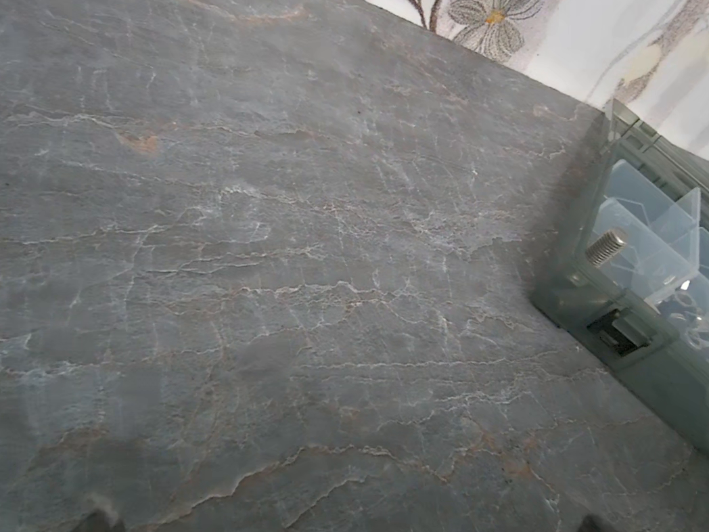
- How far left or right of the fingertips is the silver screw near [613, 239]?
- 6.7 inches to the right.
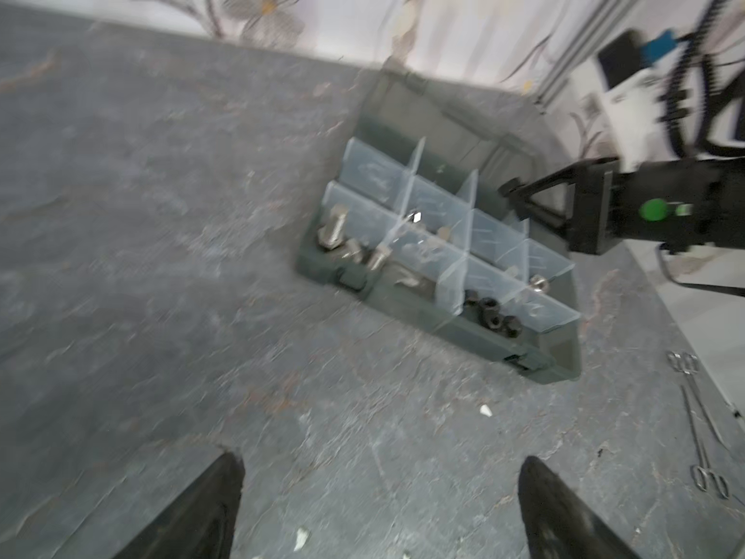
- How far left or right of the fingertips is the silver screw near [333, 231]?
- 1.6 inches to the left.
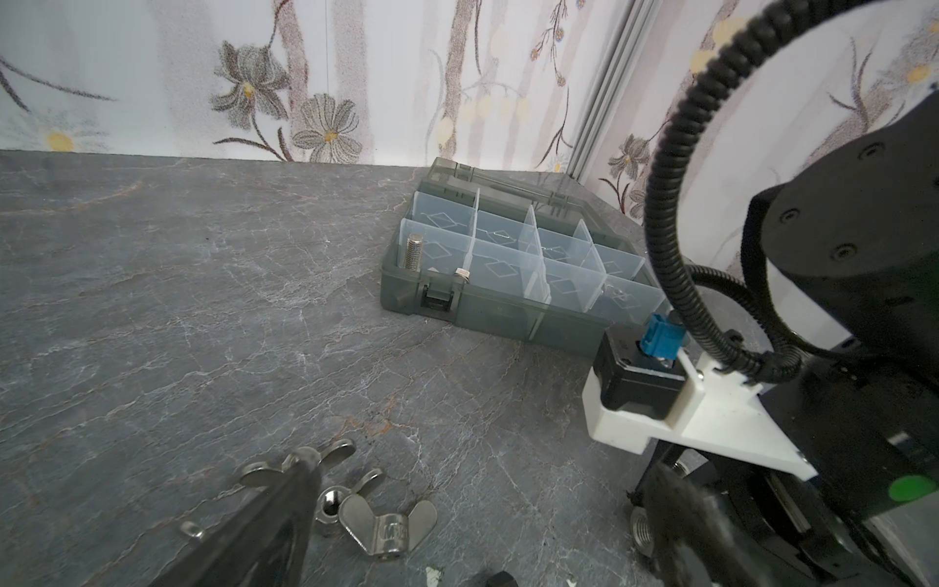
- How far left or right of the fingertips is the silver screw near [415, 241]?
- 2.2 inches to the left.
